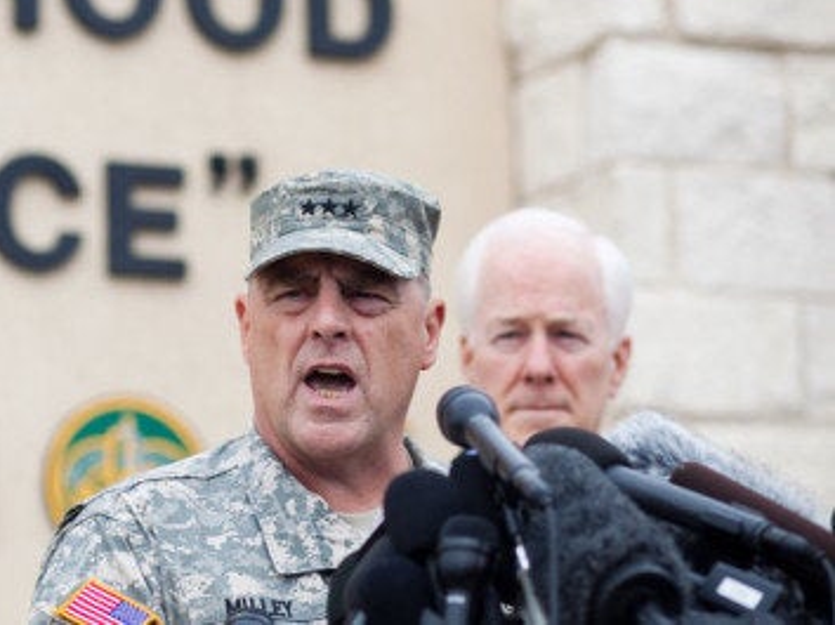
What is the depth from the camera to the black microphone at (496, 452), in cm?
688.7
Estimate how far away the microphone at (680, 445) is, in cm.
838.3
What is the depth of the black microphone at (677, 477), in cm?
721.1
